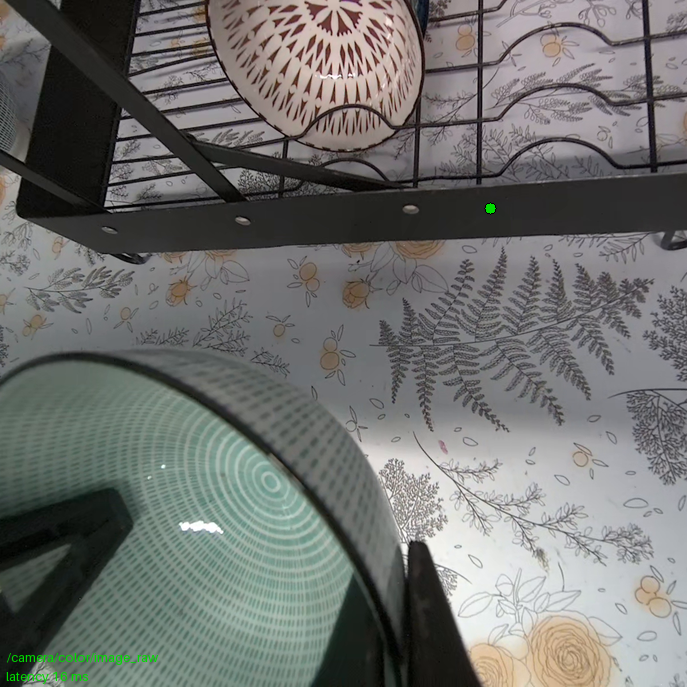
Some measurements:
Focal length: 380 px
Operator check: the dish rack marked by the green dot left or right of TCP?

right

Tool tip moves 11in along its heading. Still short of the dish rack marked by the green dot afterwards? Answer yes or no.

No.

